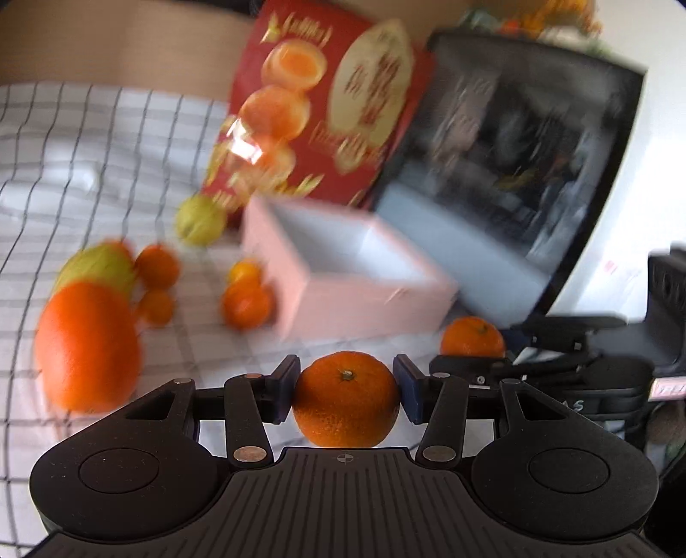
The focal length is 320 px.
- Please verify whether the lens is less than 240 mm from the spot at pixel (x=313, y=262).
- No
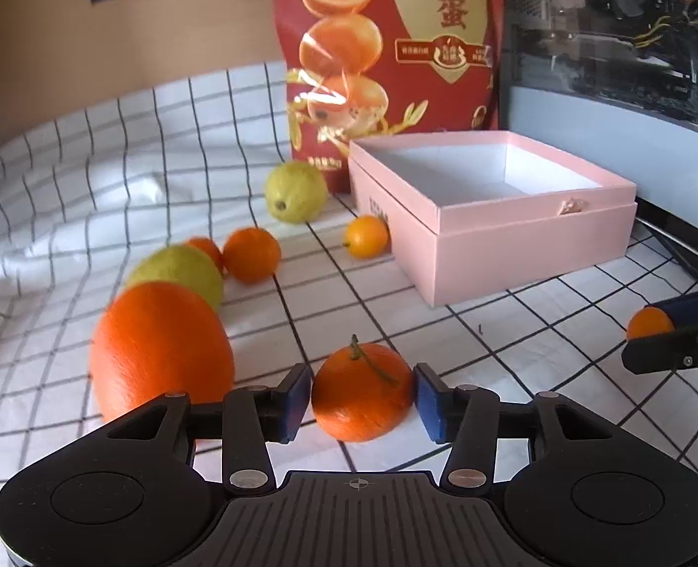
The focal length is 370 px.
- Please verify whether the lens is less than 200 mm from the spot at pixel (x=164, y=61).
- No
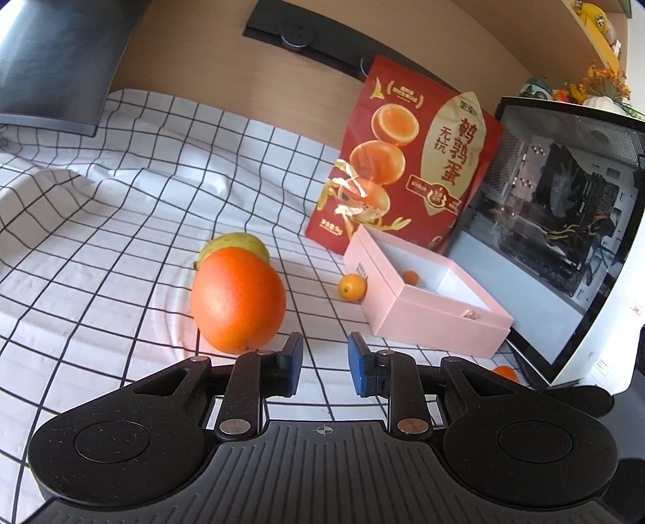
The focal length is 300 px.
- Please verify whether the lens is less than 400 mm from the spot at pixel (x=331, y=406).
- Yes
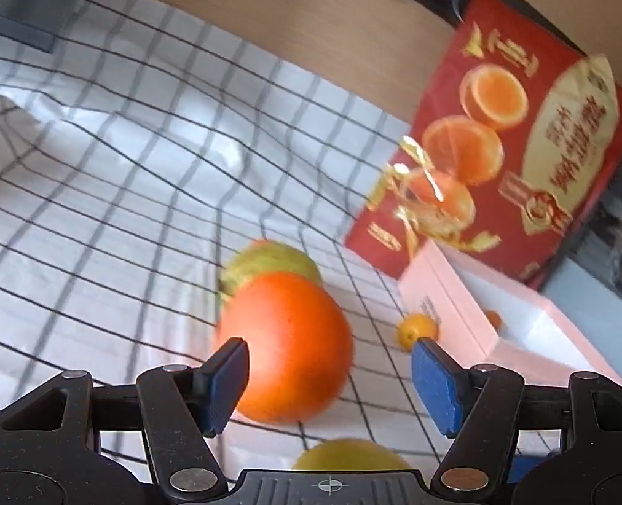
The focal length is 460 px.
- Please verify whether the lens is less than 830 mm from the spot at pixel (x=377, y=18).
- Yes
